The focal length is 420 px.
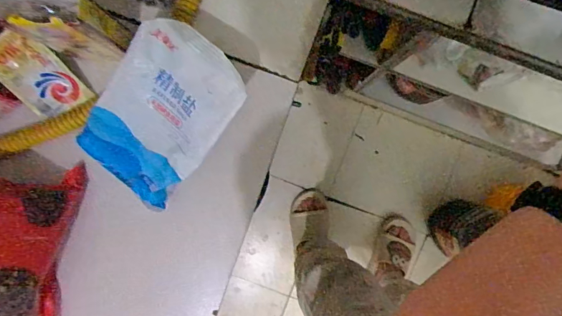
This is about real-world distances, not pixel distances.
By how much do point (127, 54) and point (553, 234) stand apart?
112.5cm

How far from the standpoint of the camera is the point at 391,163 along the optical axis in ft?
3.805

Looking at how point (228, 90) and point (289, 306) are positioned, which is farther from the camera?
point (289, 306)

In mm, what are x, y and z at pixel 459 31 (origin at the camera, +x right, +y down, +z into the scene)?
(182, -129, 424)

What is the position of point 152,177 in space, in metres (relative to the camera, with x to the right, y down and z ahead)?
(-0.119, 0.018, 0.387)

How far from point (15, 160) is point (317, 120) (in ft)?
2.706

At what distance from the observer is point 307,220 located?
1.139 metres

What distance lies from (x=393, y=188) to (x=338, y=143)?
7.93 inches

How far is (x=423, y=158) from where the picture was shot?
3.812 ft

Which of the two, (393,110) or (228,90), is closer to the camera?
(228,90)

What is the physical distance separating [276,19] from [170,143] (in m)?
0.161

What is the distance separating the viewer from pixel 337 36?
728mm

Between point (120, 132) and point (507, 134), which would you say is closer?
point (120, 132)

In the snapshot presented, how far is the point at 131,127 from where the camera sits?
0.390 meters

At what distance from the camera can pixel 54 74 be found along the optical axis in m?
0.401

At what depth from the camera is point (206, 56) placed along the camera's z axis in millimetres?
355

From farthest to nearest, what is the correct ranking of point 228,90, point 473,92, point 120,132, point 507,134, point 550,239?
1. point 550,239
2. point 507,134
3. point 473,92
4. point 120,132
5. point 228,90

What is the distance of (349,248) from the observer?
3.786 ft

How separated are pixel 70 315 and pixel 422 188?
0.955 m

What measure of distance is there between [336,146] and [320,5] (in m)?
0.745

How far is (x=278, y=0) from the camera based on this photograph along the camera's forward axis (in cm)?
41.7

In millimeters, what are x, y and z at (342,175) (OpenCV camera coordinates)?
(171, 50, 1155)

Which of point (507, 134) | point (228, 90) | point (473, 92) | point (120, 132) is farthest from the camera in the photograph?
point (507, 134)
